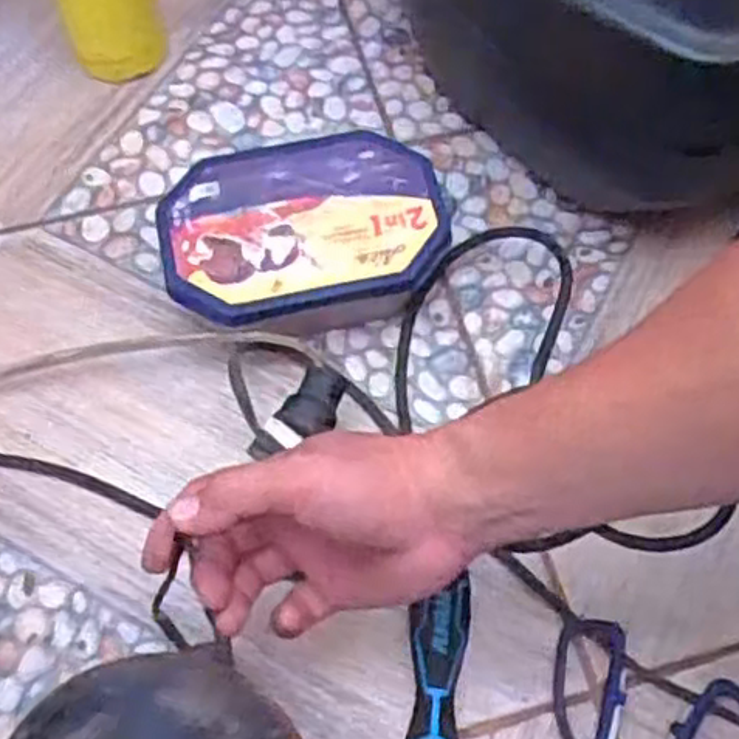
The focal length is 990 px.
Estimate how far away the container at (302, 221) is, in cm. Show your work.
Edges: (161, 263), (449, 211)
Physical size ≈ 19.7 cm
Size in pixels = √((449 − 161)² + (263 − 211)²) = 293 px
Distance = focal length × physical size / size in pixels = 990 × 19.7 / 293 = 66.6 cm
